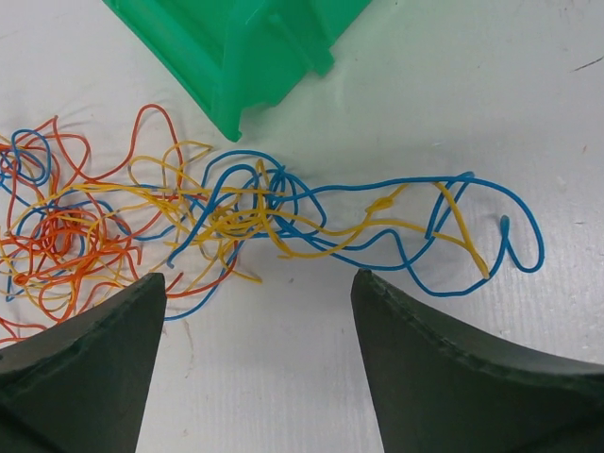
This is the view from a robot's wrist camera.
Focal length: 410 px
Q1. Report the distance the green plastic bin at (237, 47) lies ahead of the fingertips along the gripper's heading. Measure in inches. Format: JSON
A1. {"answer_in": 2.6}

